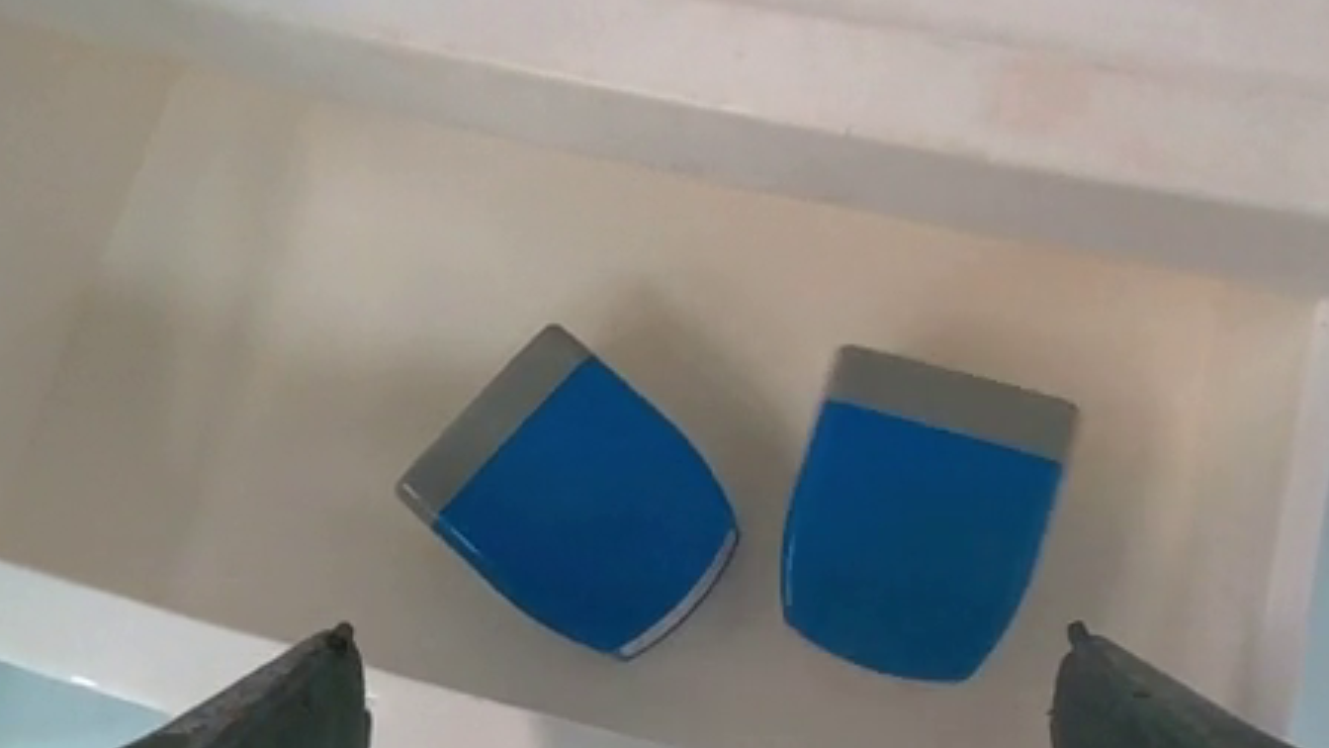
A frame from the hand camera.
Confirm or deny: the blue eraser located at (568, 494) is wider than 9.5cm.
No.
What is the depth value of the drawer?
26.8cm.
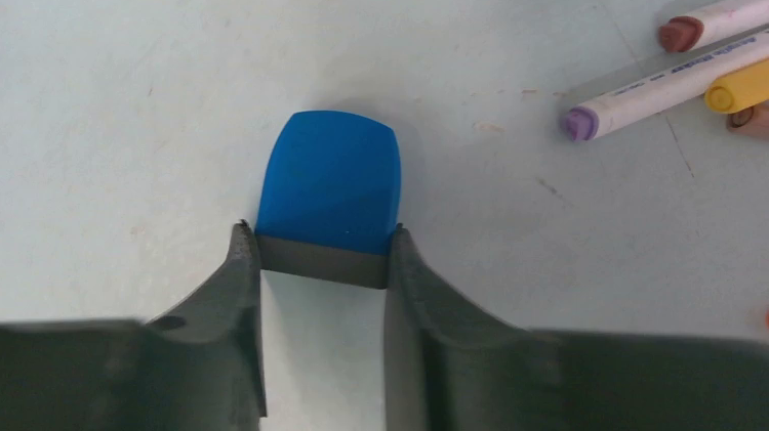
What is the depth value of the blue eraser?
13.3cm.
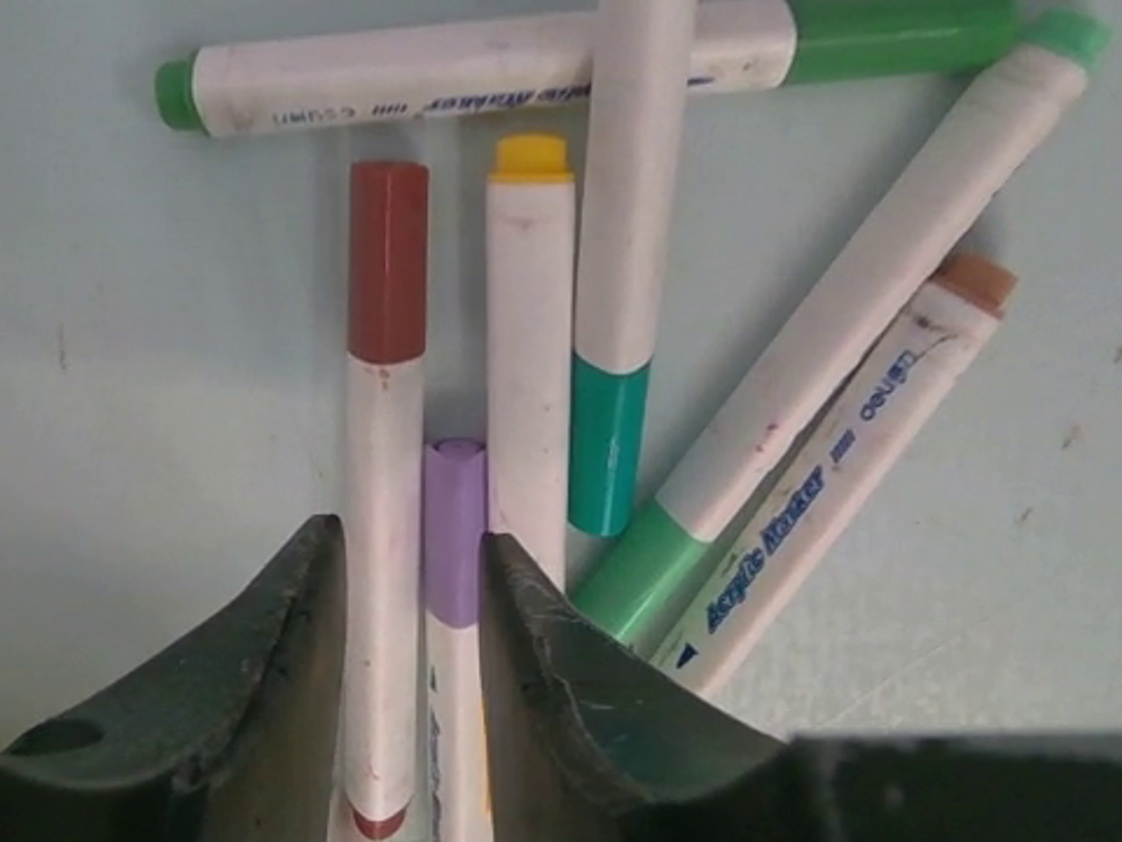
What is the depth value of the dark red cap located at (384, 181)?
14.9cm.
